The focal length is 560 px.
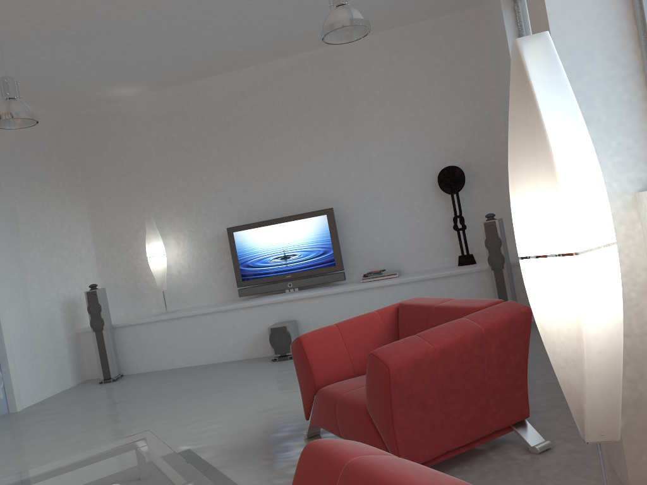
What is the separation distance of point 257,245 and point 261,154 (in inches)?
45.4

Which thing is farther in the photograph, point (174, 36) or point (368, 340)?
point (174, 36)

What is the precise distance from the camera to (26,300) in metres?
6.33

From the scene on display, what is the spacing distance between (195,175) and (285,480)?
497 centimetres

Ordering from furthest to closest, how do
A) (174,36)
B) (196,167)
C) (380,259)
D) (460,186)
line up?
(196,167)
(380,259)
(460,186)
(174,36)

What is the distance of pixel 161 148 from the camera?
734 cm

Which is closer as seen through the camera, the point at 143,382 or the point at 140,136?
the point at 143,382

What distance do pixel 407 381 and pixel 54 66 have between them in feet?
17.1

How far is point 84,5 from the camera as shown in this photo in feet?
15.3

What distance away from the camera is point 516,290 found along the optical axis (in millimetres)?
5820

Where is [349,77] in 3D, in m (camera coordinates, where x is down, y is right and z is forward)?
(-1.97, 0.31, 6.71)

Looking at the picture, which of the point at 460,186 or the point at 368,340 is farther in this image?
the point at 460,186

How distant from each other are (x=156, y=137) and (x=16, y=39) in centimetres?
239

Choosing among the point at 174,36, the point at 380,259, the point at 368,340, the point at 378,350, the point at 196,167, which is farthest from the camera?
the point at 196,167

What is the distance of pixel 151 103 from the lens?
734cm

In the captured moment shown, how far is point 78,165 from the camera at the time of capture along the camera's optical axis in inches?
301

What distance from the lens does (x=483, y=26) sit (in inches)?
249

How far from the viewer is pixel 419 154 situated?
259 inches

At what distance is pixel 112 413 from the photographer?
16.8 feet

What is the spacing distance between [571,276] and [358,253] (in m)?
5.04

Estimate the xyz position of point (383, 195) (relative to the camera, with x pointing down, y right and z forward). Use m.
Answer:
(-0.56, 0.72, 6.69)

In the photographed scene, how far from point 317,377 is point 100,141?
18.4ft

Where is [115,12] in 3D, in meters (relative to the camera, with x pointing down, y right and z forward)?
(-2.01, -1.81, 4.89)
